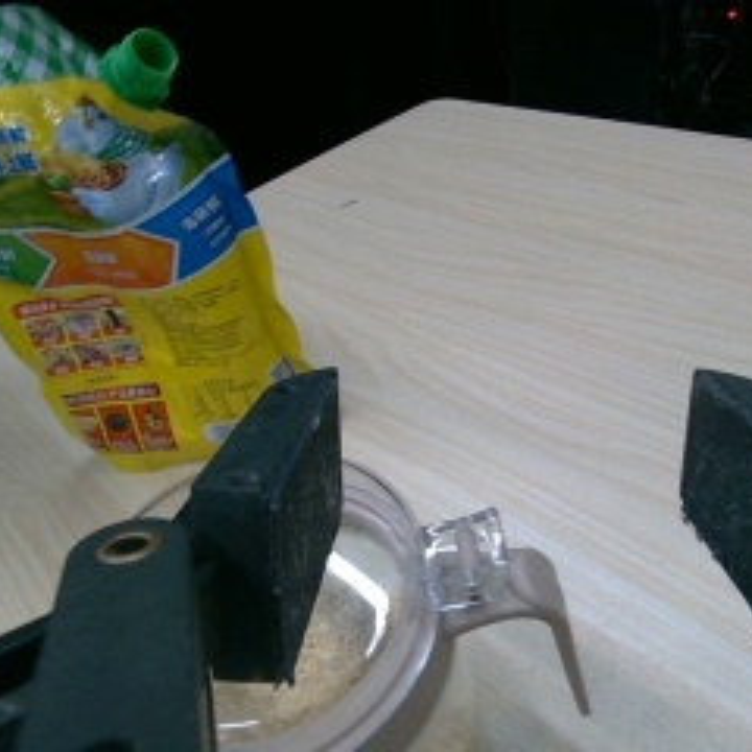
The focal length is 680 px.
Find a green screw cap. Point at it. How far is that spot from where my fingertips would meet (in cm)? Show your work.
Where the fingertips would meet: at (510, 415), depth: about 11.2 cm
Green screw cap: at (136, 64), depth: about 22.7 cm
Ahead = object depth - fingertip depth = 22.7 - 11.2 = 11.5 cm
Right of the fingertips: about -11.6 cm
Down from the fingertips: about -11.1 cm
Distance = sqrt(ahead^2 + right^2 + down^2) = sqrt(11.5^2 + (-11.6)^2 + (-11.1)^2) = 19.7 cm
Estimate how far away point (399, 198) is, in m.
0.536
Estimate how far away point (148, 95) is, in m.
0.235
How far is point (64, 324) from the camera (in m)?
0.302
